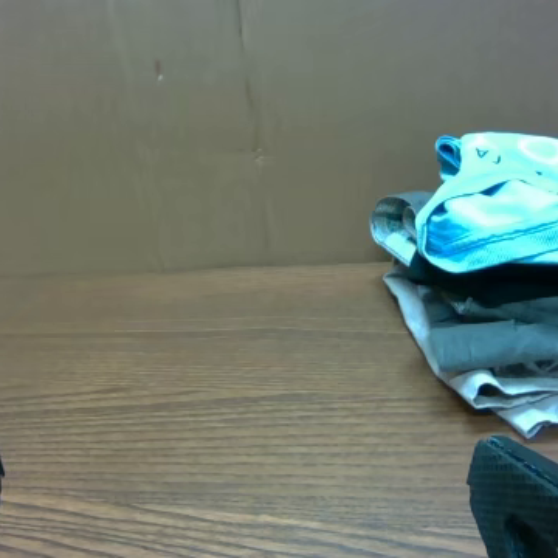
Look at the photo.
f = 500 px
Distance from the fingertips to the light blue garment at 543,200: 12 inches.
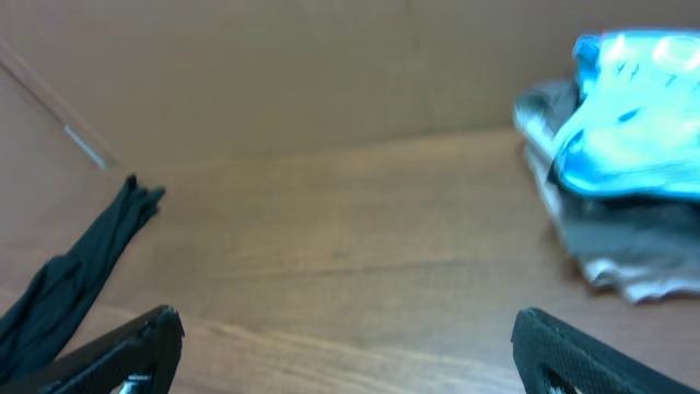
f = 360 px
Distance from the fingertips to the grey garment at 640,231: 13 inches.
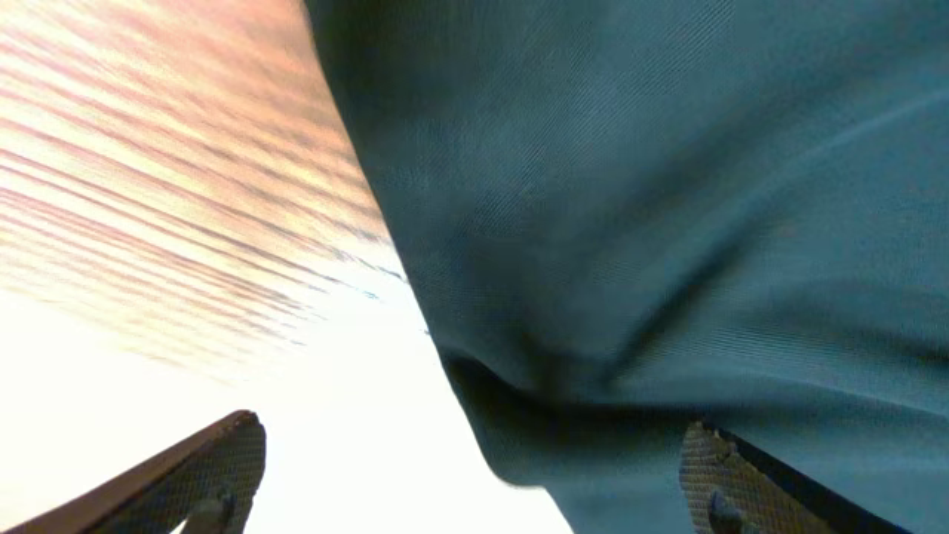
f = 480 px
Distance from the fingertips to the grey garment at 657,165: 3 inches.
